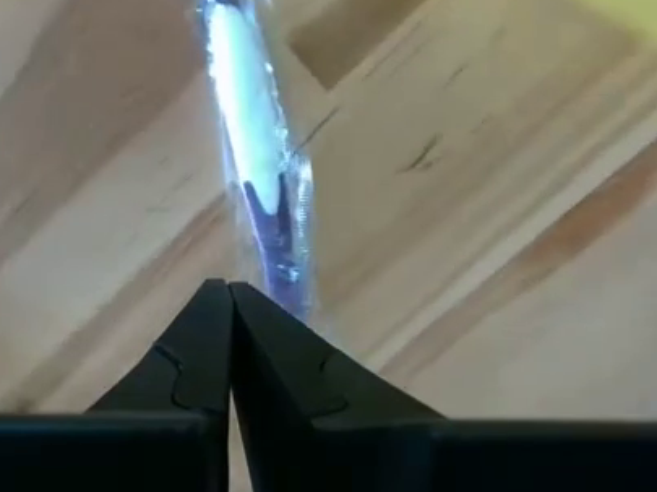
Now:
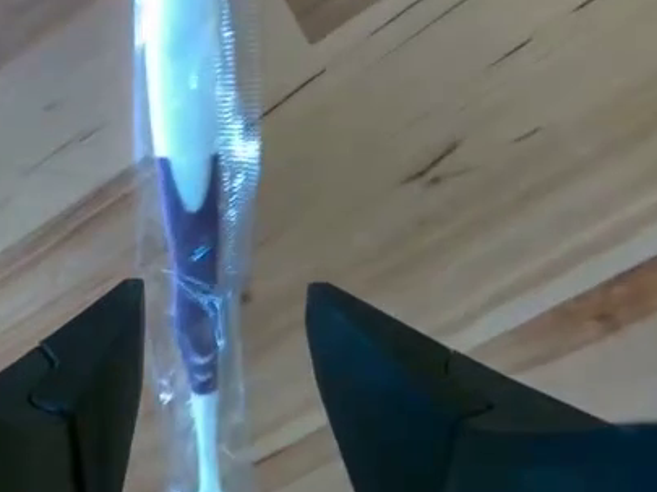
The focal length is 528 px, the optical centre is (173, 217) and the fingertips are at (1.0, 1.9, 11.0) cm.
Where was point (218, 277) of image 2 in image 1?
[295, 257]
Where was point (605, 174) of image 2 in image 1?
[540, 141]
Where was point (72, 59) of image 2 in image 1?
[171, 131]
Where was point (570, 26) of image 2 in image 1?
[492, 52]
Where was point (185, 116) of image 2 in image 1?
[254, 153]
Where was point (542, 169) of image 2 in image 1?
[496, 145]
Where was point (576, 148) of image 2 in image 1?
[516, 127]
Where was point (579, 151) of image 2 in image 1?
[518, 129]
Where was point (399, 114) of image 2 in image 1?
[393, 126]
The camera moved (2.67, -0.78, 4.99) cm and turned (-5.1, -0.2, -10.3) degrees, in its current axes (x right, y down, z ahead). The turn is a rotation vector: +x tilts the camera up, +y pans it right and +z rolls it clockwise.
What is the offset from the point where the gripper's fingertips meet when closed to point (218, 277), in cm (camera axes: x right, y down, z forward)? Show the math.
Same point in image 1: (295, 257)
Lens distortion: small
Corrected for the turn = (295, 257) rotated by (5.1, 0.2, 10.3) degrees = (291, 231)
Disparity in x = 291 - 218 = 73 px
Pixels from centre = 291 - 173 = 118 px
Depth = (focal length · move right - pixels from centre · move ahead) / disparity = (528 · 2.67 - 118 · 4.99) / 73 = (1409.76 - 588.82) / 73 = 820.94 / 73 = 11.2 cm
Right of the camera = (x - centre x) · depth / focal length = (218 - 173) · 11.2 / 528 = 1.0 cm
Down from the camera = (y - centre y) · depth / focal length = (277 - 217) · 11.2 / 528 = 1.3 cm
Offset = (right, down, depth) - fingertips = (1.0, 1.3, 11.2) - (1.0, 1.9, 11.0) = (0.0, -0.6, 0.2) cm
Between the fingers? yes
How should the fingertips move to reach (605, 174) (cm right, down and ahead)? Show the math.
Same point in image 1: (540, 141)
Lens distortion: small
Corrected for the turn = (540, 141) rotated by (5.1, 0.2, 10.3) degrees = (559, 161)
Disparity in x = 559 - 605 = -46 px
Pixels from centre = 559 - 173 = 386 px
Depth = (focal length · move right - pixels from centre · move ahead) / disparity = (528 · 2.67 - 386 · 4.99) / (-46) = (1409.76 - 1926.14) / (-46) = -516.38 / (-46) = 11.2 cm
Right of the camera ≈ 9.3 cm
Down from the camera ≈ -0.9 cm
Offset = (right, down, depth) - fingertips = (9.3, -0.9, 11.2) - (1.0, 1.9, 11.0) = (8.3, -2.8, 0.2) cm
Between the fingers? no
